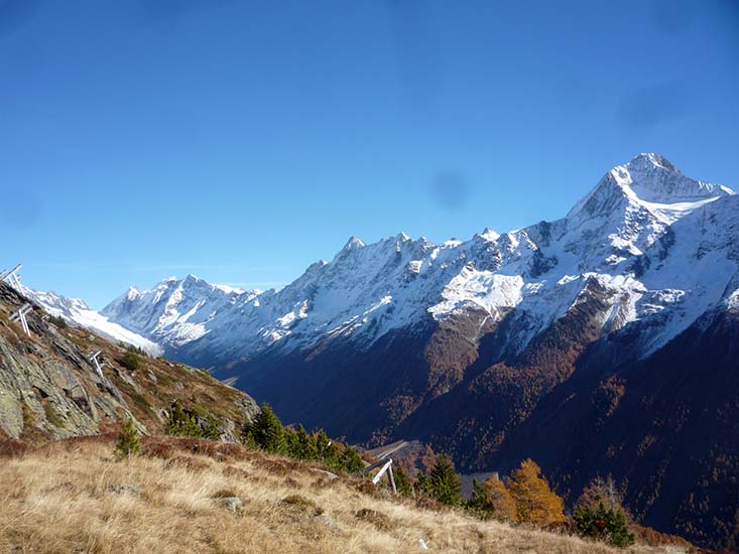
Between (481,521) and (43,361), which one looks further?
(43,361)

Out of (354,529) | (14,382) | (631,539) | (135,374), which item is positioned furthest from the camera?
(135,374)

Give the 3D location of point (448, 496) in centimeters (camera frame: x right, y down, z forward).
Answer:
(812, 2263, 4662)

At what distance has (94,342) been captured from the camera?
77438 mm

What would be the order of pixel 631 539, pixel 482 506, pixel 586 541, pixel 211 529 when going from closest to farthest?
1. pixel 211 529
2. pixel 586 541
3. pixel 631 539
4. pixel 482 506

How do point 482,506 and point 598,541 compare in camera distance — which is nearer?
point 598,541

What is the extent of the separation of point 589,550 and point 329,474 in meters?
10.7

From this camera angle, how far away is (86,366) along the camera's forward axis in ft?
148

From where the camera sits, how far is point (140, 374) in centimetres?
6812

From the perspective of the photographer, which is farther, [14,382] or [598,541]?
[14,382]

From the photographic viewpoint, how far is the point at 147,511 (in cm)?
913

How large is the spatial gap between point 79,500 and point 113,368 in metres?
55.1

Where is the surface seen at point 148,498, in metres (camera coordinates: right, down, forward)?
(-5.07, 5.09, 10.38)

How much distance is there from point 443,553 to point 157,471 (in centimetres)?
850

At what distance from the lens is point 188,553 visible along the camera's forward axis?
7.87 metres

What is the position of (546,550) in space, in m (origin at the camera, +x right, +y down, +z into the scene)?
(5.31, 8.19, 13.52)

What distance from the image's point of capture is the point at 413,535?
12266mm

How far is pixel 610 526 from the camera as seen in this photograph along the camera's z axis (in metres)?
21.4

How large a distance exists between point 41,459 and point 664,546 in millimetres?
24953

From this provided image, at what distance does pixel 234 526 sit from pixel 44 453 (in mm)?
10847

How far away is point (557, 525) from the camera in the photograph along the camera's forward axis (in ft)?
65.3

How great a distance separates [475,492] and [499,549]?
5132 centimetres

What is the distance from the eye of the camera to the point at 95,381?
42625mm
